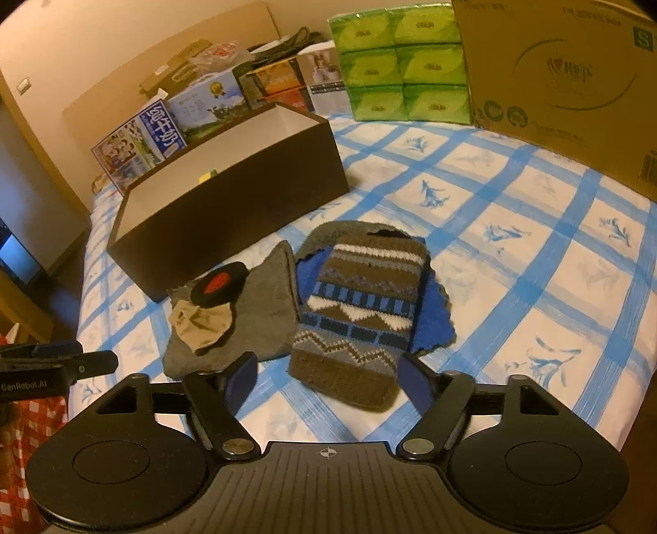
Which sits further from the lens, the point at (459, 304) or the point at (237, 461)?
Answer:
I'd go with the point at (459, 304).
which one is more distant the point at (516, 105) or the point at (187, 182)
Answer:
My answer is the point at (187, 182).
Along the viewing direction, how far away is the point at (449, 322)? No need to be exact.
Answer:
Estimated at 25 cm.
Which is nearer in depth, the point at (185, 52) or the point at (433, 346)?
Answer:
It looks like the point at (433, 346) is nearer.
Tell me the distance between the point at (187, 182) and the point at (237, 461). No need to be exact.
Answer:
Best guess: 61 cm.
